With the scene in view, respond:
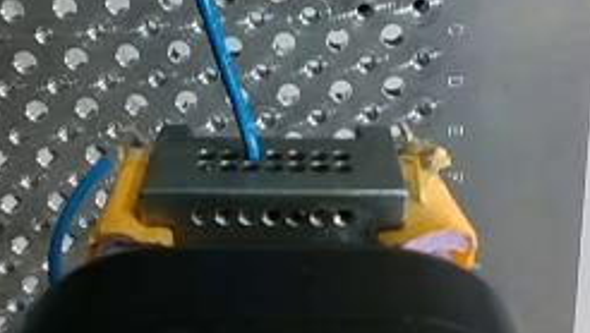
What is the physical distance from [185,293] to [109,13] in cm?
21.0

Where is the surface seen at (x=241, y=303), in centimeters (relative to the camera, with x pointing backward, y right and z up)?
(-8.2, -0.6, -1.5)

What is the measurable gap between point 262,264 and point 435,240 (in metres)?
0.040

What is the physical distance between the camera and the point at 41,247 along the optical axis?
1.032ft

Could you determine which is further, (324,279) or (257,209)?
(257,209)

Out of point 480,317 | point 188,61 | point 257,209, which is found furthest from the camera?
point 188,61

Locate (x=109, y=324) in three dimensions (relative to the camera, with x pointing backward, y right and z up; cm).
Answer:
(-7.9, -2.0, -1.7)

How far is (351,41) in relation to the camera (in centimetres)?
29.0

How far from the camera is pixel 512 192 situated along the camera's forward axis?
31.3 cm

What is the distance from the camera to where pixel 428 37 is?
287mm

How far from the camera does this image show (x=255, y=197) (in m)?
0.116

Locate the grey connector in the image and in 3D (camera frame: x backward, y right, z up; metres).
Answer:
[269, 178], at (-0.119, -0.004, -0.002)

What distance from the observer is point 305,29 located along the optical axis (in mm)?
289

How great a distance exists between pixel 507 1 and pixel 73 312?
23.9 centimetres

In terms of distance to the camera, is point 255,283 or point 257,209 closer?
point 255,283

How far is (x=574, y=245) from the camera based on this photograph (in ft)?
1.054

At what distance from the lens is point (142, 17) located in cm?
27.4

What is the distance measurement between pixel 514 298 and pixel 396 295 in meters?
0.269
